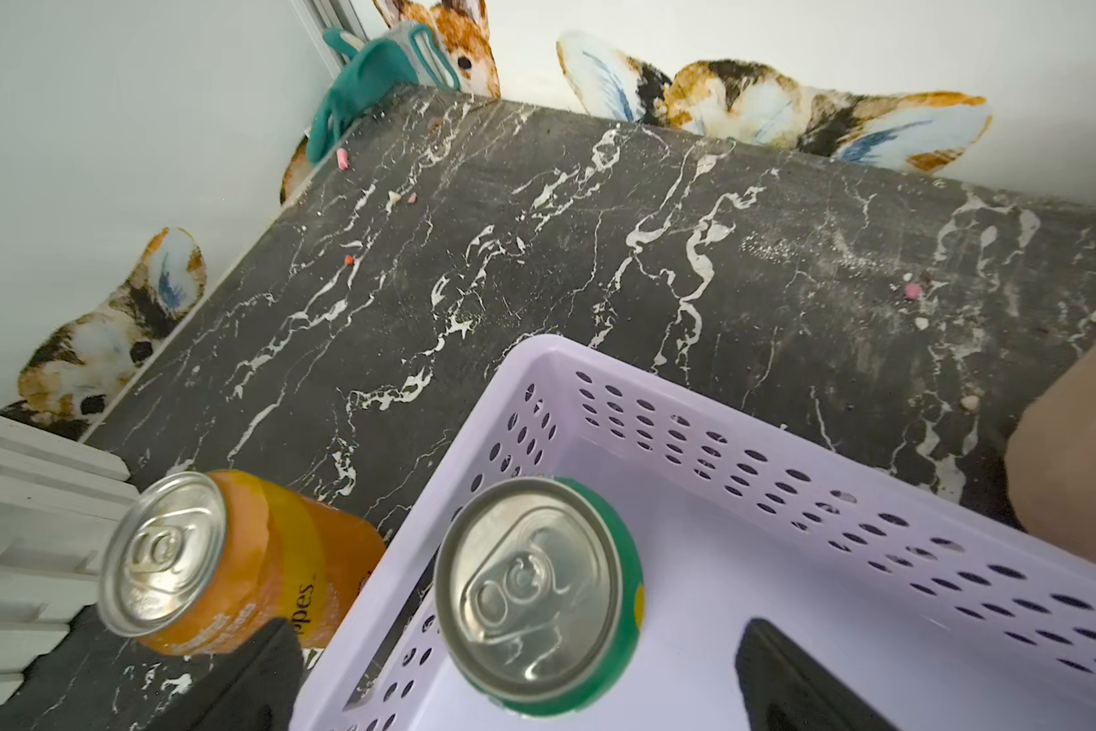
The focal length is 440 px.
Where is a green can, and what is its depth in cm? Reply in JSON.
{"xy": [540, 575], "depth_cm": 12.4}
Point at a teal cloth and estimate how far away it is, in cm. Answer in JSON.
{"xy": [403, 57], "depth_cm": 45.6}
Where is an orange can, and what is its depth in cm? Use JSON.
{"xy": [227, 553], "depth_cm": 15.7}
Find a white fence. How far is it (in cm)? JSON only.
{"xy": [43, 495], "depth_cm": 25.8}
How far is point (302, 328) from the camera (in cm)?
35.5
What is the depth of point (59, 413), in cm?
41.0
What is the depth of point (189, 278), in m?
0.456
